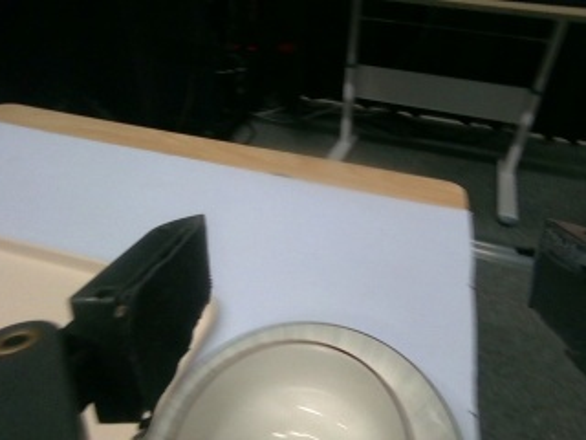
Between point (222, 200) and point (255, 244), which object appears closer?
point (255, 244)

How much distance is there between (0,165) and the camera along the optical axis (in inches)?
20.95

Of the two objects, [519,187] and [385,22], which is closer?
[519,187]

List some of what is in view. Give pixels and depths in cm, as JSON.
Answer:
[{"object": "bowl", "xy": [308, 406], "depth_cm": 26.1}]

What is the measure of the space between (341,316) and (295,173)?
26.8cm

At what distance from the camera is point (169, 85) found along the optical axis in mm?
1595

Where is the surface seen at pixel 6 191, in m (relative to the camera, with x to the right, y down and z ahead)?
(-0.329, -0.033, 0.488)

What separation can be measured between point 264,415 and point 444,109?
1.714 metres

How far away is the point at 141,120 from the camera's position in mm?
1661

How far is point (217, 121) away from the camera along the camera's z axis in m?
1.822

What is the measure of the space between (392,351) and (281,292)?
121 mm

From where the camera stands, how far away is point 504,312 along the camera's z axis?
1144mm

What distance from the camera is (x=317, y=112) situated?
7.308ft

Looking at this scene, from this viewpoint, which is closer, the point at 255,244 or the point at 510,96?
the point at 255,244

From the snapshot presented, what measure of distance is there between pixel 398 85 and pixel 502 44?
0.519 m

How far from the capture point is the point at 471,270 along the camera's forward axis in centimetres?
38.0

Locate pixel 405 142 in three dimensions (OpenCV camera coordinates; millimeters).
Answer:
(585, -403, 2016)

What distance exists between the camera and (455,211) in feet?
1.501
